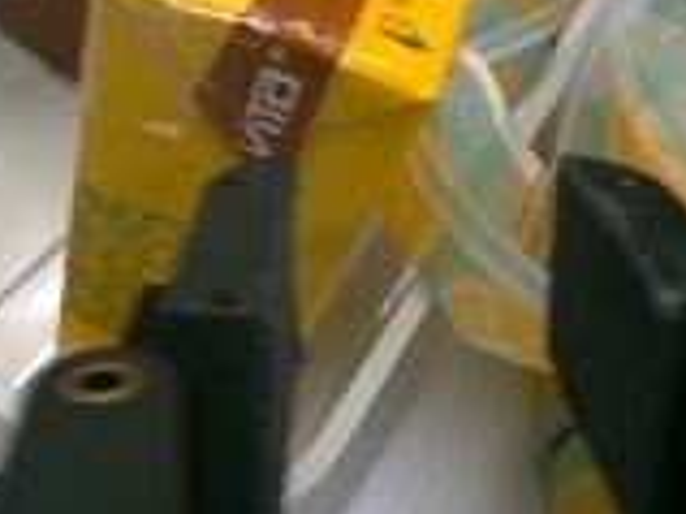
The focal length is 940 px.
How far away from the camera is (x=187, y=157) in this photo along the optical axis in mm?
119

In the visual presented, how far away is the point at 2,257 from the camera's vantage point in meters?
0.20

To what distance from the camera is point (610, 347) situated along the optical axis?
90 millimetres

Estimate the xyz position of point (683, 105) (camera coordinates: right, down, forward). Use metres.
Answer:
(0.069, -0.031, 0.190)

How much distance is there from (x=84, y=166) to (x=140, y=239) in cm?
1.4

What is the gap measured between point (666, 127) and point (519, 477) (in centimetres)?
8.1

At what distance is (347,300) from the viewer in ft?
0.71

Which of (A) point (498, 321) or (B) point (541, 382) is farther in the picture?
(B) point (541, 382)

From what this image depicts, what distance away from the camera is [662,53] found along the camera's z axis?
0.20m

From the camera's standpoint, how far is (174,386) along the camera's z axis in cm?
7.3

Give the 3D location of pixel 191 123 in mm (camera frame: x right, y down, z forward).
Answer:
(-19, -16, 114)

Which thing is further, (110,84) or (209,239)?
(110,84)

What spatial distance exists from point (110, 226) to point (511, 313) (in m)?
0.07

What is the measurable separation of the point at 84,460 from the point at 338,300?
15.3cm

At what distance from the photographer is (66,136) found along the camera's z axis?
0.22m

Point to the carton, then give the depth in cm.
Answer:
[282, 45], 10.3 cm

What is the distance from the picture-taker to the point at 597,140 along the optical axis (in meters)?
0.18

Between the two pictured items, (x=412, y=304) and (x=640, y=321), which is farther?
(x=412, y=304)
